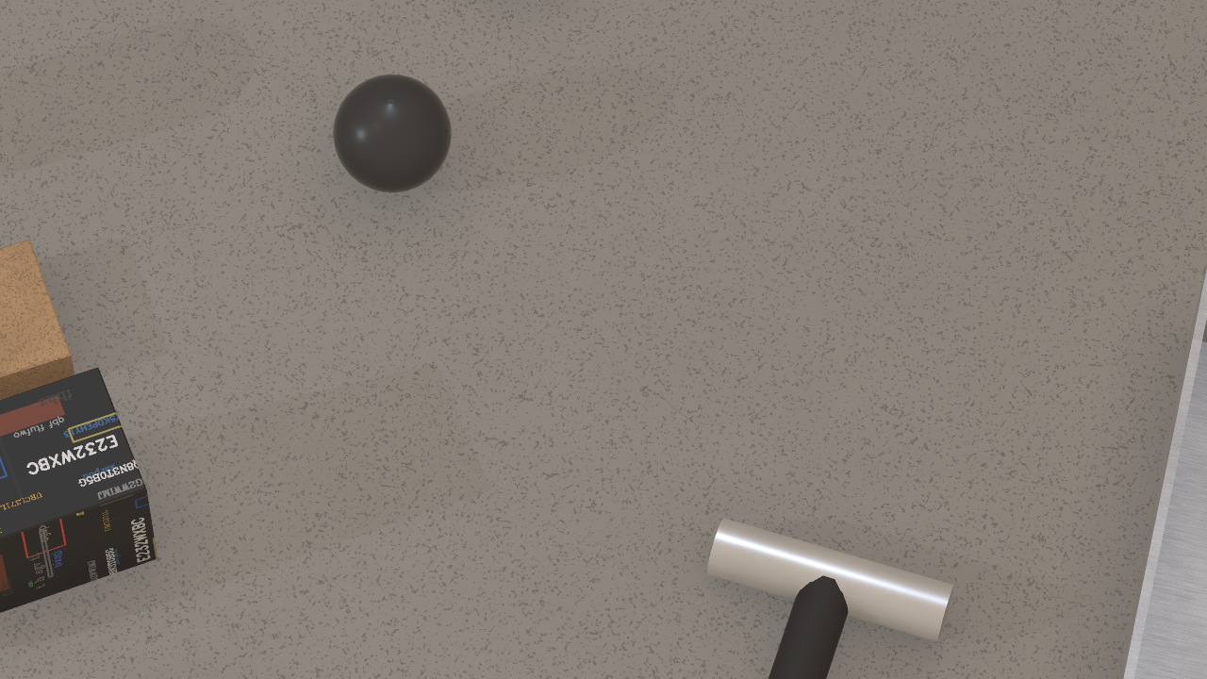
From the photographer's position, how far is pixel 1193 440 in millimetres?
2141

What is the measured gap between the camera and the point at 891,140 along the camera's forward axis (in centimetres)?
222.4

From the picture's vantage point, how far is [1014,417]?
2149 millimetres

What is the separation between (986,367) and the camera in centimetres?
216.2

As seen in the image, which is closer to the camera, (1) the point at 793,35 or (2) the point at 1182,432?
(2) the point at 1182,432

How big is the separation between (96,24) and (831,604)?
19.01 inches

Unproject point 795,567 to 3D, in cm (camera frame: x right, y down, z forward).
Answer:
(8.7, 10.4, 208.0)

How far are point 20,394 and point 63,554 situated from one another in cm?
7.5

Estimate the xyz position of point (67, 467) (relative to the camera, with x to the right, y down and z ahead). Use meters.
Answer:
(-0.241, 0.057, 2.050)

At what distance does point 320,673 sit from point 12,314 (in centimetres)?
23.1

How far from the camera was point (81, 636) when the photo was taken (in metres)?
2.086

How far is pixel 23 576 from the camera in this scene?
6.790ft

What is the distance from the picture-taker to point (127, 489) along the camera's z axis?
2.045 meters

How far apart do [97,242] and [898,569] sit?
0.419 m

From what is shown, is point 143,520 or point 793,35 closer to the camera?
point 143,520

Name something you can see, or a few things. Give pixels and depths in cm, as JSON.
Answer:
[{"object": "ball", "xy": [392, 133], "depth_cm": 216.0}]

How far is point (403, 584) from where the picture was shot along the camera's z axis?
210.1 centimetres

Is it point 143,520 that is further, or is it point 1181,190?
point 1181,190
